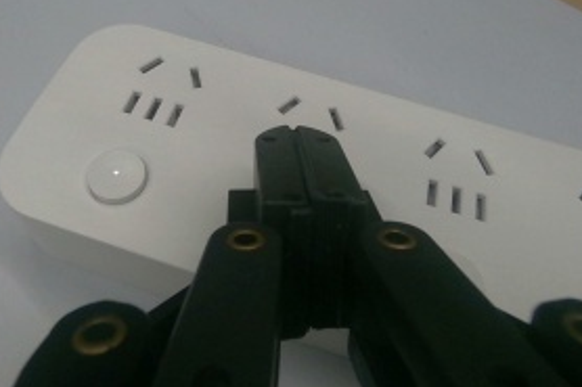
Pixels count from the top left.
Question: If the white power strip @ [555, 220] rolls and bumps the plain round button @ [118, 168], does the plain round button @ [118, 168] get pushed left or right as the camera sees it?
Answer: Left

Question: Which way, rightward or leftward in the camera's view, must the plain round button @ [118, 168] be slid to knock into the white power strip @ [555, 220]?
Answer: Rightward

